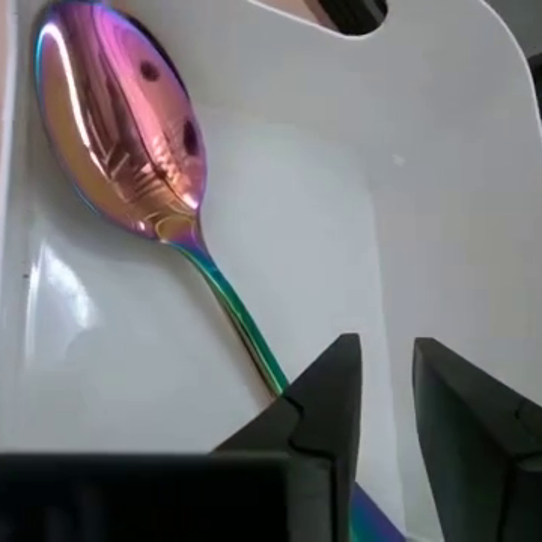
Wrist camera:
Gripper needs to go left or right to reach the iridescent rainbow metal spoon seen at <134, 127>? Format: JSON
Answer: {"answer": "left"}
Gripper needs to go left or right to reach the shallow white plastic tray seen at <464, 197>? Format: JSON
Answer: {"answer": "right"}
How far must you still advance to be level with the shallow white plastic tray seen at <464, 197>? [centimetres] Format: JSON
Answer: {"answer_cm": 6.7}
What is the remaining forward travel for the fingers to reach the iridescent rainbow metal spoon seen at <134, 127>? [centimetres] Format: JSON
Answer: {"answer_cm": 4.1}
